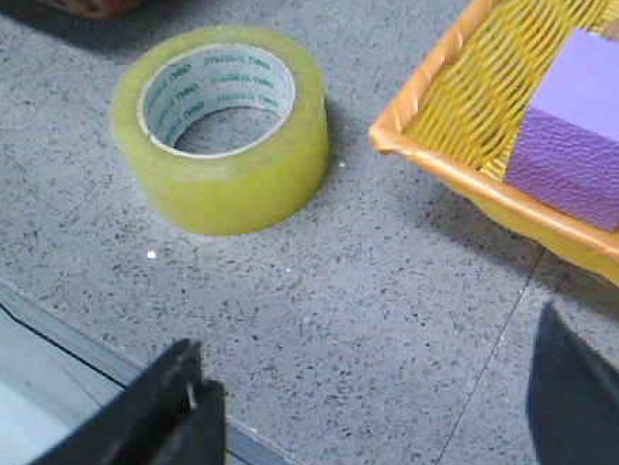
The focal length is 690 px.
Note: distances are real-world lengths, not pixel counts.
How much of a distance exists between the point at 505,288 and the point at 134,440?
27.8cm

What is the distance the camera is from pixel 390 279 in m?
0.348

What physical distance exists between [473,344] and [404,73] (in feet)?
0.598

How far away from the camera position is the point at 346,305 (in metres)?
0.343

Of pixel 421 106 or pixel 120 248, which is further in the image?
pixel 120 248

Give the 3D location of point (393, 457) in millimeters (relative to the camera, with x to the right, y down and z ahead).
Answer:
(36, 96, 301)

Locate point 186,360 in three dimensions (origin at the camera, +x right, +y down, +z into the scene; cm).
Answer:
(-1.8, 1.9, 10.5)

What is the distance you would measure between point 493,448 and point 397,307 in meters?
0.077

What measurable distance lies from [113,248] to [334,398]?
14.4 cm

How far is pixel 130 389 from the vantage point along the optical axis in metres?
0.097

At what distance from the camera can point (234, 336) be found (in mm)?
340

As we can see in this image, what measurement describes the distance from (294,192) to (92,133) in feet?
0.458

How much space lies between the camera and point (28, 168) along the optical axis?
1.350 feet

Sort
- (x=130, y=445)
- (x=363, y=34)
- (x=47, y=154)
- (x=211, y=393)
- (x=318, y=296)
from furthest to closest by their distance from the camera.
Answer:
(x=363, y=34) > (x=47, y=154) > (x=318, y=296) > (x=211, y=393) > (x=130, y=445)

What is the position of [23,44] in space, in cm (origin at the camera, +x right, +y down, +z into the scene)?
(-18.8, -12.4, 46.9)

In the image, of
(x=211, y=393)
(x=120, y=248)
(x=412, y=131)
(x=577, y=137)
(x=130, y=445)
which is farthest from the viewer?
(x=120, y=248)

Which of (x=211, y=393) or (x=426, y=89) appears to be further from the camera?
(x=426, y=89)

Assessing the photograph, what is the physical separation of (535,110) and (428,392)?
13.5cm

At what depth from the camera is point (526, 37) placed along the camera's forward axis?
0.376m

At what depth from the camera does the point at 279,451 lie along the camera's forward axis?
12.12 inches

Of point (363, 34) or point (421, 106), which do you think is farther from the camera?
point (363, 34)

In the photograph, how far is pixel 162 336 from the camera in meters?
0.345

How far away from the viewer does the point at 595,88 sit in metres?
0.303
